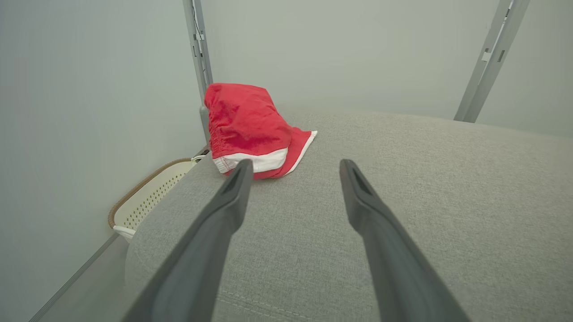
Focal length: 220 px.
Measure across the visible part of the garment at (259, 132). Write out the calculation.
Physical size ≈ 17.2 cm
Opposite edges: (209, 125), (311, 141)
Size in pixels = √((311 − 209)² + (141 − 125)²) = 103 px
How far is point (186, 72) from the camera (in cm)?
75.7
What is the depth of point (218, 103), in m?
0.323
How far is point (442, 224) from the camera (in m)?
0.247
